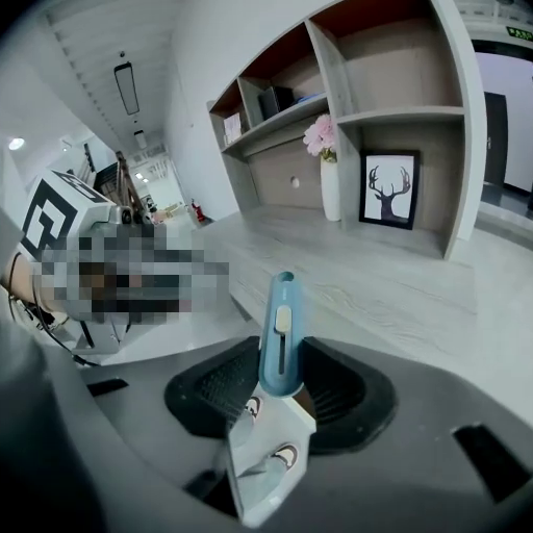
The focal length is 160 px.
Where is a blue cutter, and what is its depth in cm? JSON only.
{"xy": [281, 365], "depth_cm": 9.8}
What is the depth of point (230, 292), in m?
0.31
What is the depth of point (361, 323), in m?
0.19
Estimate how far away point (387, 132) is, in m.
0.28
